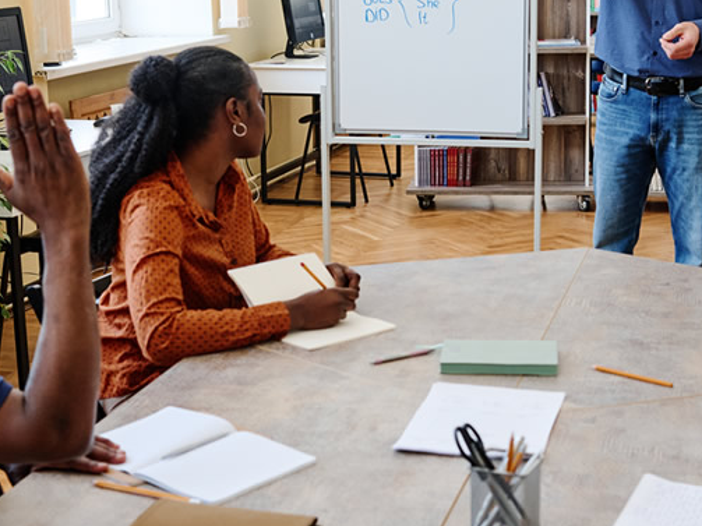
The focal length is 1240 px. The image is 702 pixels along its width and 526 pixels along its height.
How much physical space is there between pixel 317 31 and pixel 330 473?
5792 millimetres

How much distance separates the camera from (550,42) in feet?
21.5

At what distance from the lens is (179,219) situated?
2.35m

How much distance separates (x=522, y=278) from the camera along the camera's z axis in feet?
8.93

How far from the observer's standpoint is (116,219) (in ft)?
8.01

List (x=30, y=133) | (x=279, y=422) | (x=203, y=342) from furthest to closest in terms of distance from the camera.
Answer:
1. (x=203, y=342)
2. (x=279, y=422)
3. (x=30, y=133)

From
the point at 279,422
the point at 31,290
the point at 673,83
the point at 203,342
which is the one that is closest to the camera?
the point at 279,422

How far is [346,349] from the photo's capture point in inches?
88.9

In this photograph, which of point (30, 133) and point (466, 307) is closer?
point (30, 133)

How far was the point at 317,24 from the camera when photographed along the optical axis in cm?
724

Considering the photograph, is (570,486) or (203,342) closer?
(570,486)

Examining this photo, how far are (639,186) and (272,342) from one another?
192cm

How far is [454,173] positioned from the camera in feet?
22.5

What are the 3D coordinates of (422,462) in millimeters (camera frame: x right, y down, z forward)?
(99, 277, 1735)

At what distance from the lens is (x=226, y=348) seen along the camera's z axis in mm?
2261

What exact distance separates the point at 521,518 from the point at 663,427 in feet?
1.51

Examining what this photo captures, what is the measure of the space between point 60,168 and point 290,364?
762mm

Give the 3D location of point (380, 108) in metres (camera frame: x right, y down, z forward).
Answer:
(0.10, -0.55, 4.36)

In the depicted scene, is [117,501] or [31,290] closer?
[117,501]

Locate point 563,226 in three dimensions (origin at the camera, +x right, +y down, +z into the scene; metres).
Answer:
(1.11, -0.19, 6.41)

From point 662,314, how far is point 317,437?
0.88 m

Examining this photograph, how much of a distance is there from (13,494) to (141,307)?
0.63m

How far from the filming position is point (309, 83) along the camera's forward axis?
22.0 feet
